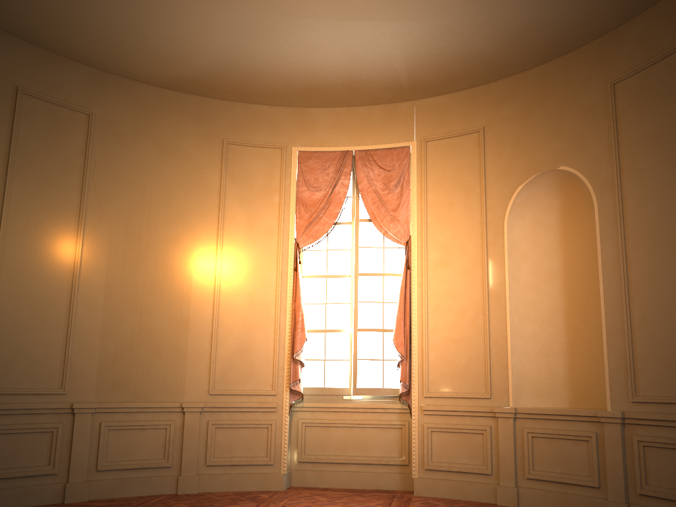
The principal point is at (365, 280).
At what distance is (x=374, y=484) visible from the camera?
20.2 feet

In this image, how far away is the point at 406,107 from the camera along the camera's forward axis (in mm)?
6640

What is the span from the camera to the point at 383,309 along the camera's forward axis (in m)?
6.46

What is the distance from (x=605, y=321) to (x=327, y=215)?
122 inches

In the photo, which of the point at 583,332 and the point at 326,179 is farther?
the point at 326,179

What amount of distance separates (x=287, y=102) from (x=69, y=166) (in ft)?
7.93

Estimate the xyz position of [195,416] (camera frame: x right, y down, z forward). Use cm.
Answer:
(-173, 138, 596)

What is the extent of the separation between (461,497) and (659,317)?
2502 mm

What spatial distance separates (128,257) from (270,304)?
1.52 m

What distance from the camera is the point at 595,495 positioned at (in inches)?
193

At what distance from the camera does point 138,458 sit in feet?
18.8

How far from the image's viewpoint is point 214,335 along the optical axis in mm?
6187

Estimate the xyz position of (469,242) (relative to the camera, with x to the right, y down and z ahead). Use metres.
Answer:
(1.08, -0.39, 6.06)

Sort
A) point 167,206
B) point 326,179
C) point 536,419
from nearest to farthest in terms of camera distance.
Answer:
point 536,419 → point 167,206 → point 326,179

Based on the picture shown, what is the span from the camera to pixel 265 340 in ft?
20.7

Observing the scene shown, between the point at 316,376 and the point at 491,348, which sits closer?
the point at 491,348

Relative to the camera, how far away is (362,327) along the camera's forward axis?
21.1ft

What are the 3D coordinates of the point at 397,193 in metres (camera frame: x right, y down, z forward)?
(0.36, -0.97, 6.51)

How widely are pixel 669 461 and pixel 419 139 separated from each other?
157 inches

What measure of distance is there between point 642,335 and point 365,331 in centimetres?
280

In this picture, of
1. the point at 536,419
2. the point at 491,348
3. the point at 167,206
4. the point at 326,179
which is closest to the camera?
the point at 536,419

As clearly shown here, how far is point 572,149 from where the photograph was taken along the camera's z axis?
5.50 m
